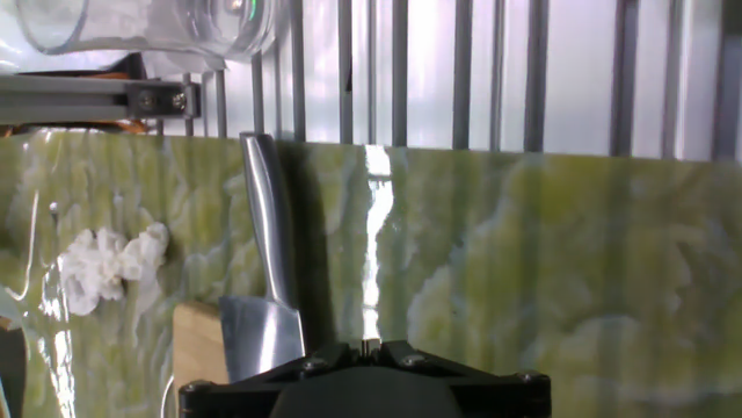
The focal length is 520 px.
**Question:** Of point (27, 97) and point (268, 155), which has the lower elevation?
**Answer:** Point (268, 155)

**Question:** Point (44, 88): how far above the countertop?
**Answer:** 3.6 in

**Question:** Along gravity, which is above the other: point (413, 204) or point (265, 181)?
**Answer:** Point (265, 181)

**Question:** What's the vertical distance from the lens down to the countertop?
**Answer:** 10.2 in

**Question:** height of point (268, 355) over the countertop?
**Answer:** 0.8 in

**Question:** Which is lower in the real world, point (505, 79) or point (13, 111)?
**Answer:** Point (505, 79)

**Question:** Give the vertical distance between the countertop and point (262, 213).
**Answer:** 0.9 in

